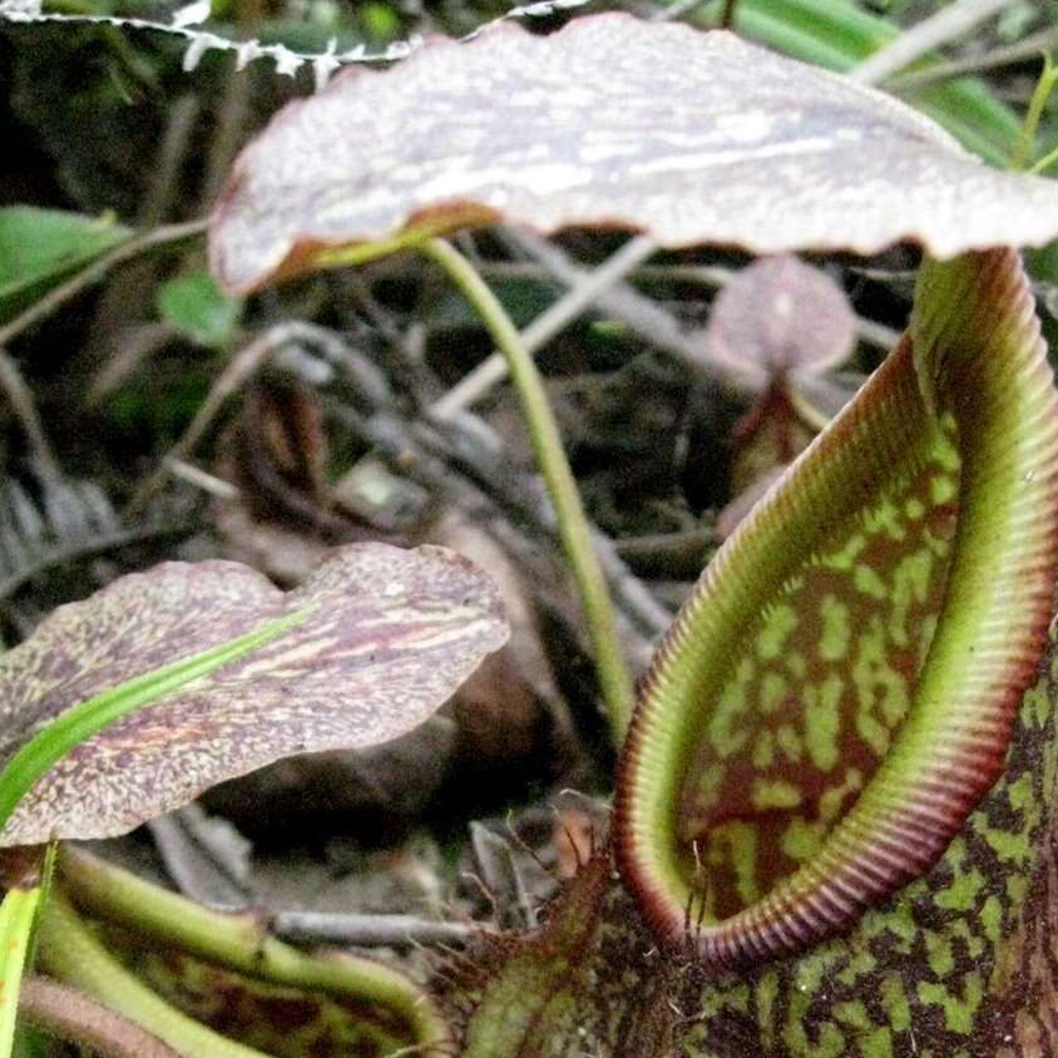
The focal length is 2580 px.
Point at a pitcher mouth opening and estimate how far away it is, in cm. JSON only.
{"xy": [856, 642], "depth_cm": 29.2}
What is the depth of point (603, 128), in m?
0.216
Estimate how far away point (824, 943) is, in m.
0.265
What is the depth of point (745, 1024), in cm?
27.1
